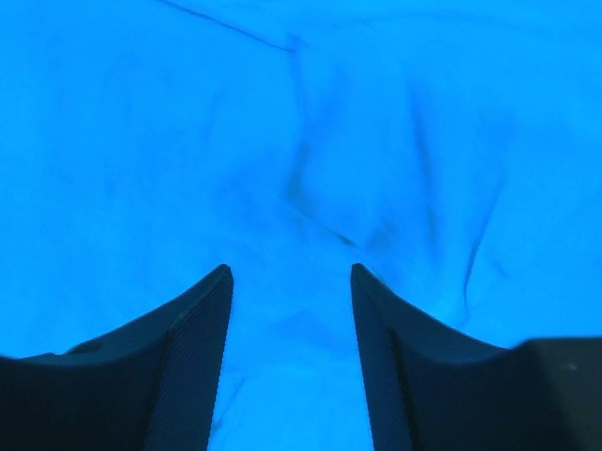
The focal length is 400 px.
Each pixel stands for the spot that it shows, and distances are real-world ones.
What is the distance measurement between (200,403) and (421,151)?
0.523 ft

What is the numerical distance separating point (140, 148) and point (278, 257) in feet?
0.296

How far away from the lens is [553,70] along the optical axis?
0.195 m

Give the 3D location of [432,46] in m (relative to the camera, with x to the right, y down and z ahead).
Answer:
(0.063, -0.085, 0.186)

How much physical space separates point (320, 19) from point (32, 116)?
141 millimetres

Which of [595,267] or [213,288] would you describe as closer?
[213,288]

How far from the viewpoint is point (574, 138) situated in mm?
209

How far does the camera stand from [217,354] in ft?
0.403

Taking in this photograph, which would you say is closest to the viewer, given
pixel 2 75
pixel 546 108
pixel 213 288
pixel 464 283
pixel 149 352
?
pixel 149 352

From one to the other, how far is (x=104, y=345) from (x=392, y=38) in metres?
0.174

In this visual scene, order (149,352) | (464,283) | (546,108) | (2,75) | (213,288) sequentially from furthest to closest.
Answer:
1. (464,283)
2. (546,108)
3. (2,75)
4. (213,288)
5. (149,352)

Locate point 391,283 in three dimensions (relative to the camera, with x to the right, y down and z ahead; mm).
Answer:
(53, 34, 232)

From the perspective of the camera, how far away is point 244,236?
214 millimetres

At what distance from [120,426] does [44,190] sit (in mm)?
173

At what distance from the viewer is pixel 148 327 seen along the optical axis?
0.090 metres

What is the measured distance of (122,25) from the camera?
172 mm

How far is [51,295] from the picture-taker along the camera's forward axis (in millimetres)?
217

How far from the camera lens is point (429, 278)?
0.763ft

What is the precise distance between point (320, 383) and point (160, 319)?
0.603 ft

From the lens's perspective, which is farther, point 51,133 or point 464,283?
point 464,283

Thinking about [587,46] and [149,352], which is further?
[587,46]

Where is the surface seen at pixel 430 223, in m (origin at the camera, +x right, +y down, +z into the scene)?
(0.072, -0.001, 0.220)

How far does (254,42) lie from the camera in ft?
0.589
